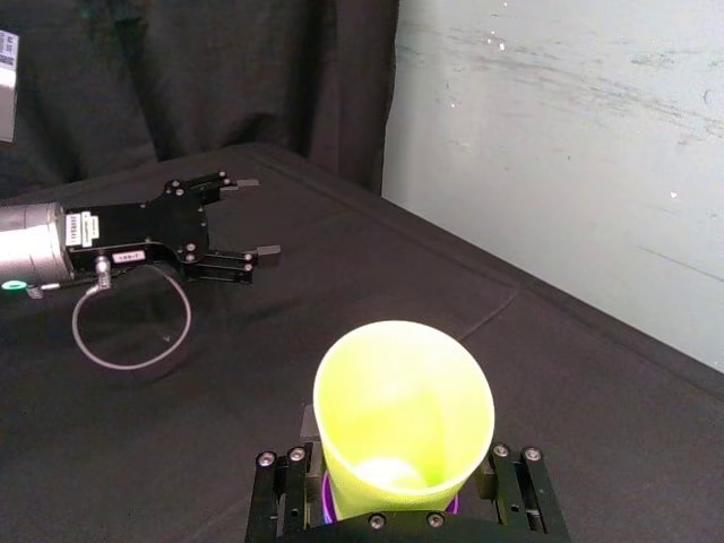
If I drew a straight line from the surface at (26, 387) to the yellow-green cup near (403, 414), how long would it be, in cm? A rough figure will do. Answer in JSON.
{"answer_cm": 35}
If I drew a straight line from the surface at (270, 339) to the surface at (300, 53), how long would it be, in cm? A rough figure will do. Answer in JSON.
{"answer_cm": 56}
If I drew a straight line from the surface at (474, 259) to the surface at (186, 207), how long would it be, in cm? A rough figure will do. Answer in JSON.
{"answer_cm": 33}
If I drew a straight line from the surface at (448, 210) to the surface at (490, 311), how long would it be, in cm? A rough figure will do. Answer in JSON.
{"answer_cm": 50}
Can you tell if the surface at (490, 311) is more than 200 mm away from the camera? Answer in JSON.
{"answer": true}
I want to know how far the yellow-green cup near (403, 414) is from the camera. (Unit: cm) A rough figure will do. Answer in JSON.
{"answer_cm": 18}
